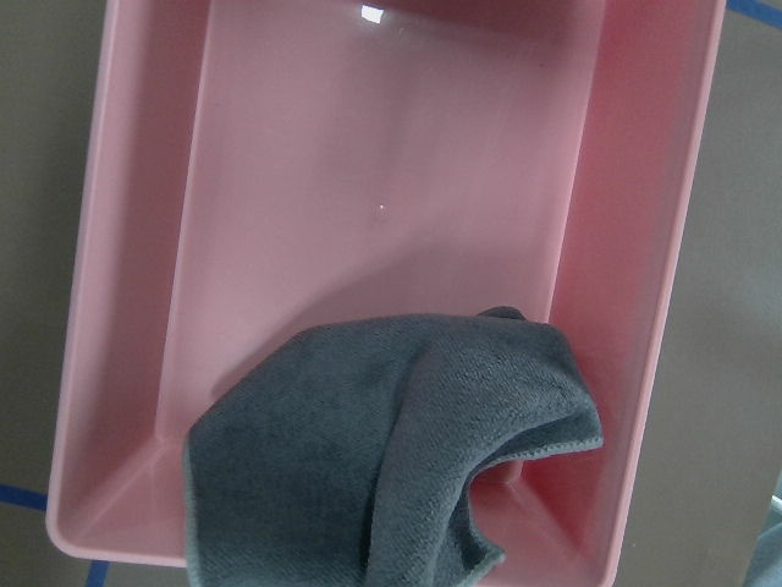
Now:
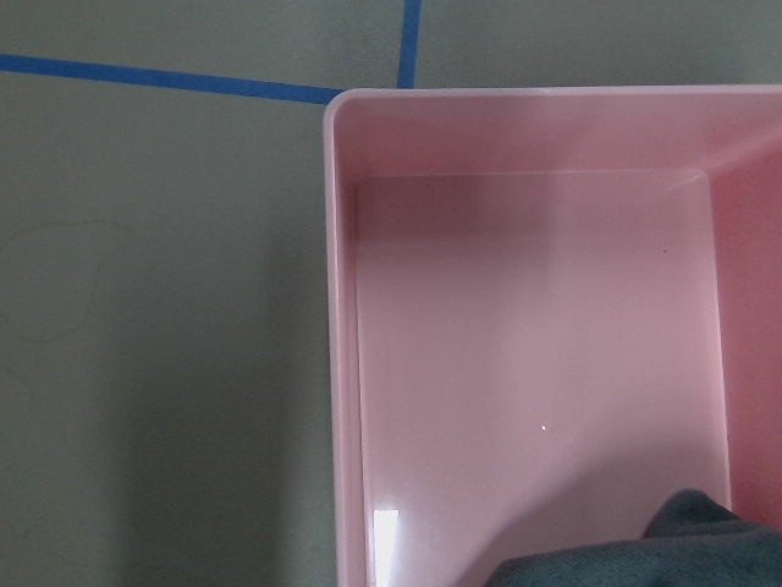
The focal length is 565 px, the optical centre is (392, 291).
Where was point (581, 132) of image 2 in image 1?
out of view
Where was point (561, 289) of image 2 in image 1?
[425, 79]
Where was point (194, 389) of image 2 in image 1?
[19, 97]
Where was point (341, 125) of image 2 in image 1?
out of view
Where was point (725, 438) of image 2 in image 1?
[554, 267]
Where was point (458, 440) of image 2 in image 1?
[286, 209]
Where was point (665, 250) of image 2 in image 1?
[542, 64]
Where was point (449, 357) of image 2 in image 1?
[293, 122]
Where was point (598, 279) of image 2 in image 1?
[465, 77]
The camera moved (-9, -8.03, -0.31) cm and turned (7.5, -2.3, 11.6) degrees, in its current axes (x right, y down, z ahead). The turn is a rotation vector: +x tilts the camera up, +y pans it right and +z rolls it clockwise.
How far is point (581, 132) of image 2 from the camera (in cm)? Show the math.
Same point in image 1: out of view, so can't triangulate
Depth by eye ≈ 28.7 cm
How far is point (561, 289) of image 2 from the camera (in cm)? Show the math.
Same point in image 1: (425, 79)
Lens distortion: small
Corrected for the turn = (425, 79) rotated by (-7.5, 2.3, -11.6) degrees = (411, 155)
Disparity in x = 411 - 561 = -150 px
Pixels from centre = 411 - 392 = 19 px
Depth = (focal length * move right - pixels from centre * move ahead) / disparity = (565 * (-9) - 19 * (-0.31)) / (-150) = (-5085 - (-5.89)) / (-150) = -5079.11 / (-150) = 33.9 cm
